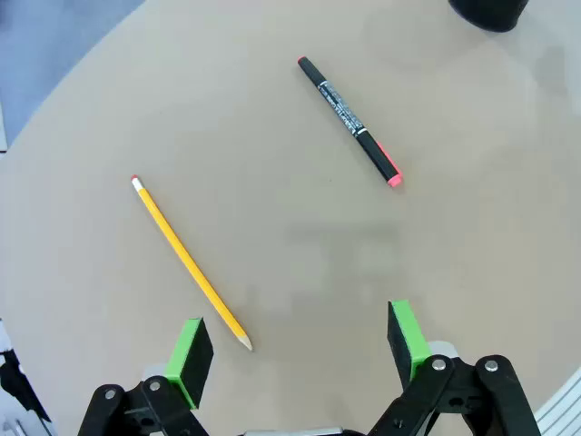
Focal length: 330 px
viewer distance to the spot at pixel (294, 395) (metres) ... 0.239
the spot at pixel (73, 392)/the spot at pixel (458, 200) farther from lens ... spot at pixel (73, 392)
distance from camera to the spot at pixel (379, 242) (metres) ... 0.242
